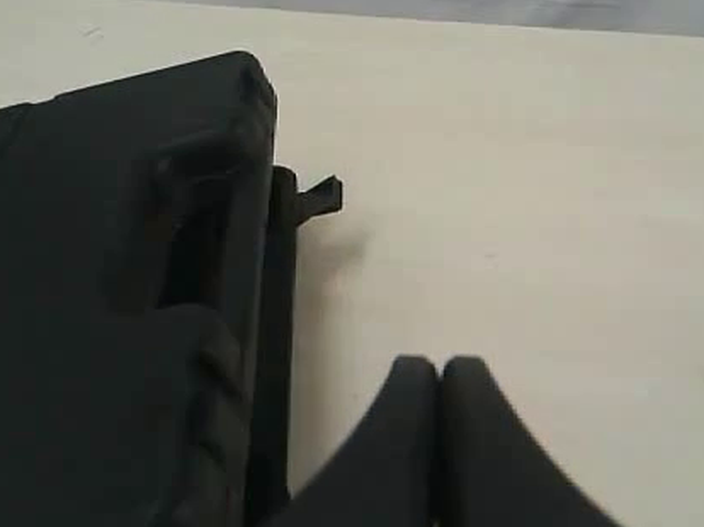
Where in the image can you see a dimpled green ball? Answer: not in view
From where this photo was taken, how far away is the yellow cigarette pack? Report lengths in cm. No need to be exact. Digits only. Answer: no yellow cigarette pack visible
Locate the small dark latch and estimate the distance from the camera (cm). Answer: (320, 194), 42 cm
